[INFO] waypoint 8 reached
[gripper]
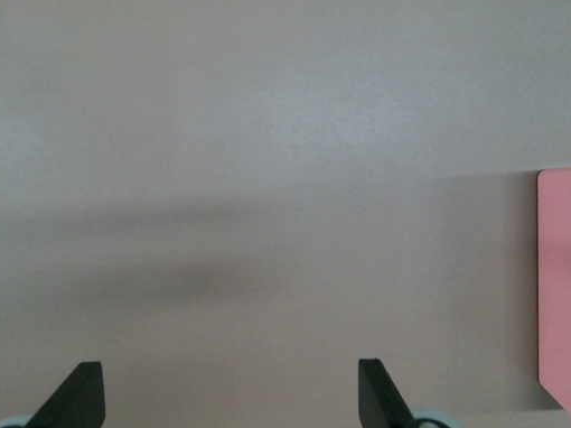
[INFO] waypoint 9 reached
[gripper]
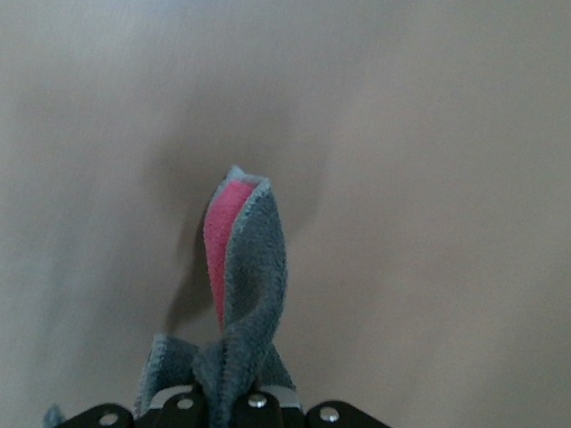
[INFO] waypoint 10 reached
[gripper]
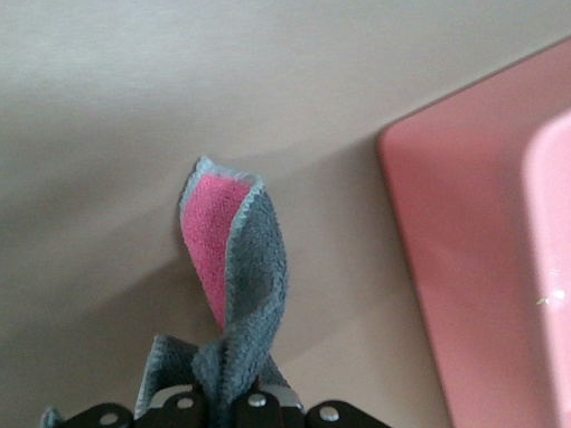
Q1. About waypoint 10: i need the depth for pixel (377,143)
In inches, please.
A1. 9.4

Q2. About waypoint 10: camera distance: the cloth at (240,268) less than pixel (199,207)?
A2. Yes.

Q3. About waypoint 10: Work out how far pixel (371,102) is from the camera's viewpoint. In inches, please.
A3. 9.2

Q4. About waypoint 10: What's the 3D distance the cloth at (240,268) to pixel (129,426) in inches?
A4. 2.7

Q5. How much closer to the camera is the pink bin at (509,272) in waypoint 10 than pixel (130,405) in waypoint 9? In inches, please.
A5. 3.1

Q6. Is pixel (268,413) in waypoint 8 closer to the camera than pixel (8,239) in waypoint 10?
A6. No.

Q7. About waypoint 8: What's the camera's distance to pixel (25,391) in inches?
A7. 23.1

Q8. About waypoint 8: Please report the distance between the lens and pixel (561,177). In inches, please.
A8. 21.0

